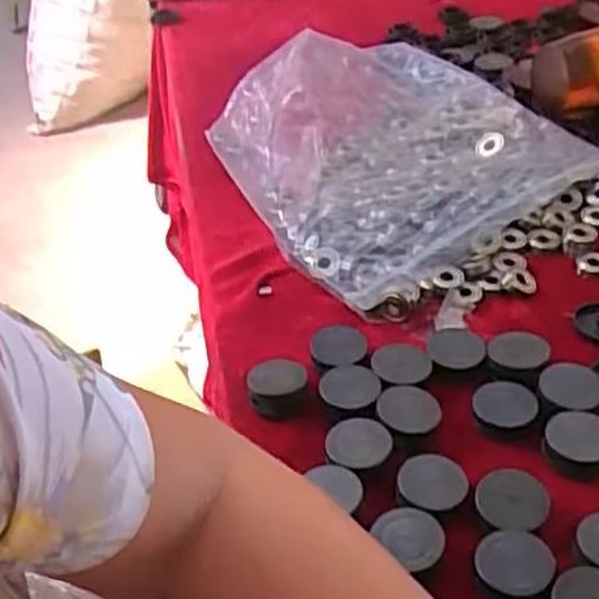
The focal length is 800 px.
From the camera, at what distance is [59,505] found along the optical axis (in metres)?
0.245

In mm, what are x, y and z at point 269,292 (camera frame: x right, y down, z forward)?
(-20, -4, 528)

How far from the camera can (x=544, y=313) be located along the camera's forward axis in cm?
48.6

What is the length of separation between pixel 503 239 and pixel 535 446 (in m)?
0.165

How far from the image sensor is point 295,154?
61.0 centimetres

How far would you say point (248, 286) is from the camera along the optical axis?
0.519 meters

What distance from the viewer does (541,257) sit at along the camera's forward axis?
52.6 cm

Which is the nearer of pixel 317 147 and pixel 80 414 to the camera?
pixel 80 414

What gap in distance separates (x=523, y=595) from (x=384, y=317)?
192 mm

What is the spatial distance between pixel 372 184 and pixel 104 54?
1.714 m

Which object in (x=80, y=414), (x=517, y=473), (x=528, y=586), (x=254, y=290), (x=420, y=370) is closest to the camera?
(x=80, y=414)

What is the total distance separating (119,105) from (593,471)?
1874mm

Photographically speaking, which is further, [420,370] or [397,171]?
[397,171]

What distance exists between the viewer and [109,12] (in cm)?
207.9

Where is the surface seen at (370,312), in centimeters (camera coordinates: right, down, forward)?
(4.2, 0.8, 48.0)

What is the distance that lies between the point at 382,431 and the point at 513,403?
2.90 inches

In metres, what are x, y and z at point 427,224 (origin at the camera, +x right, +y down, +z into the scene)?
(0.084, -0.049, 0.528)

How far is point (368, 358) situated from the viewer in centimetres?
44.4

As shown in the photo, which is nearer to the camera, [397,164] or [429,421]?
[429,421]

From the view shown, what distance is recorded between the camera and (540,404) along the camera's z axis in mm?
421

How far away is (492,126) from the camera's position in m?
0.610

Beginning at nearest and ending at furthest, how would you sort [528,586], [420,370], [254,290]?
[528,586], [420,370], [254,290]

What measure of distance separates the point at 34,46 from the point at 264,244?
1970 millimetres
